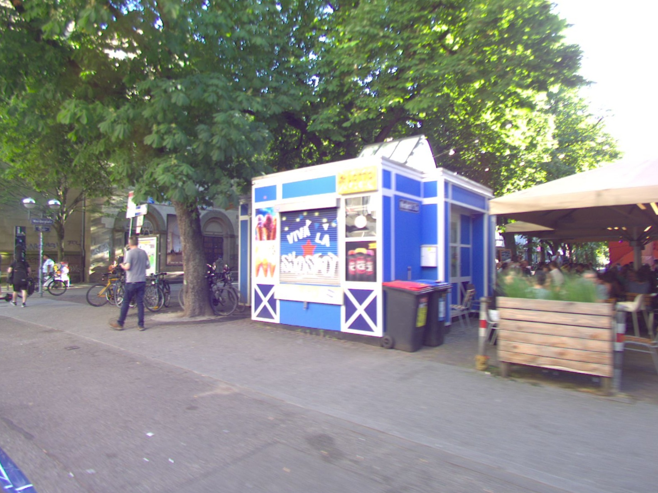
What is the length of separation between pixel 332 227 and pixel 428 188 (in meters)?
2.12

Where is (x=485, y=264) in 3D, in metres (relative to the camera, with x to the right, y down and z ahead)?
(3.78, 0.41, 10.11)

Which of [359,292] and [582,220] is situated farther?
[582,220]

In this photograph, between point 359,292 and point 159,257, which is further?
point 159,257

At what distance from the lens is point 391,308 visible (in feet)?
22.8

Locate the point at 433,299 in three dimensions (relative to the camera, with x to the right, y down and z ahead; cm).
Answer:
(172, 85, 683)

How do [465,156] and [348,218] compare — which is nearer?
[348,218]

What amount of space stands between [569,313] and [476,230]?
551 cm

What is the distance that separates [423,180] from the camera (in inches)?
320

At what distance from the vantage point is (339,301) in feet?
23.9

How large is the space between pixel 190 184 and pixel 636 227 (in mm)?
13546

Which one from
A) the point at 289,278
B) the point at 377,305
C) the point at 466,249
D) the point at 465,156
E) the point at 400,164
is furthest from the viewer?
the point at 465,156

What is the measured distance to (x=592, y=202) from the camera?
247 inches

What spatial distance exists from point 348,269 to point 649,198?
445 cm

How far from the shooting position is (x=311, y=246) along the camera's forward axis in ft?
25.4

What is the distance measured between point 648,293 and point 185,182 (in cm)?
956

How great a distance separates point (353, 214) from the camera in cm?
722

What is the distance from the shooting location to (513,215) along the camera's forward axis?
333 inches

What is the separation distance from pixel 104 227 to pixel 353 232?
2109 centimetres

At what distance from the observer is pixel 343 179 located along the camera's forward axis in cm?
724

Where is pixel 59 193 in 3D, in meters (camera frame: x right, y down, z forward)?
(-13.07, -2.50, 19.78)

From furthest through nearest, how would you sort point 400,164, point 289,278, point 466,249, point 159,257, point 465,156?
point 465,156 > point 159,257 > point 466,249 > point 289,278 > point 400,164

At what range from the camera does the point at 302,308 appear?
25.6 ft
